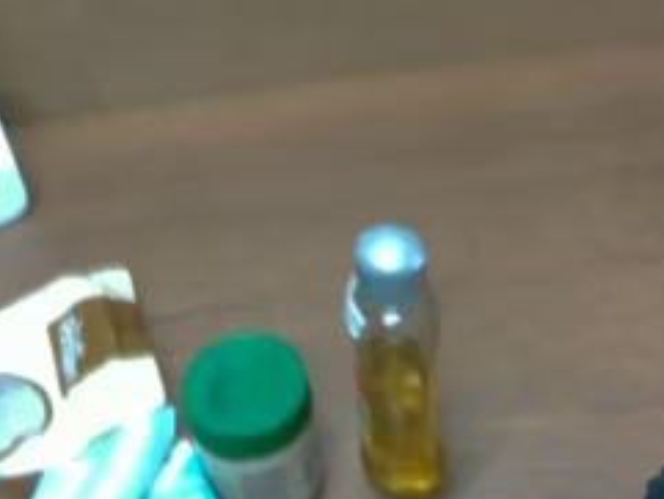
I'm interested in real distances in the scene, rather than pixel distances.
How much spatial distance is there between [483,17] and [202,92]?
256 millimetres

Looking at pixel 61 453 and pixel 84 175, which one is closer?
pixel 61 453

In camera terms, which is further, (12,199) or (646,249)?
(12,199)

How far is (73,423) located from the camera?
50.6cm

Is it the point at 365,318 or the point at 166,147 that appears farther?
the point at 166,147

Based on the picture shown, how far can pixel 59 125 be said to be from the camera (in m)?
0.793

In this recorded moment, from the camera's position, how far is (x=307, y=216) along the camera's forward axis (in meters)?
0.675

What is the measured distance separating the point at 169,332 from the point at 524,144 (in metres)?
0.312

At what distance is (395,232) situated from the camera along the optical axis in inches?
16.29

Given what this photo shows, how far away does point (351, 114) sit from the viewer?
0.760 m

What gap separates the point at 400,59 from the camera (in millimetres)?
799

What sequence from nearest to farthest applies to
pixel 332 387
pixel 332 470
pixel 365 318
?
1. pixel 365 318
2. pixel 332 470
3. pixel 332 387

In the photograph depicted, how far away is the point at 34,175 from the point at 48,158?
0.023 m

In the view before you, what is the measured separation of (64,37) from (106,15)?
1.73 inches

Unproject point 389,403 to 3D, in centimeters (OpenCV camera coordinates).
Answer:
(2.7, 7.5, 45.3)

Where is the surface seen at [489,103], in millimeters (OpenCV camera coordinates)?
(127, -122, 755)

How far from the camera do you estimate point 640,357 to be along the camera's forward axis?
559 mm

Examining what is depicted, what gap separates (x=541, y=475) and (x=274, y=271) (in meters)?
0.224

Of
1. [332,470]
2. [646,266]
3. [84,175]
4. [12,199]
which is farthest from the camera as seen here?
[84,175]

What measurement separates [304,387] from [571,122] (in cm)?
37.6

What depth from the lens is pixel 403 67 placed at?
804 millimetres

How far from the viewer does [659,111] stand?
72.5 cm

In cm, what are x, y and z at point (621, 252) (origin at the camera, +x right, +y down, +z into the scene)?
(18.8, 0.0, 62.1)
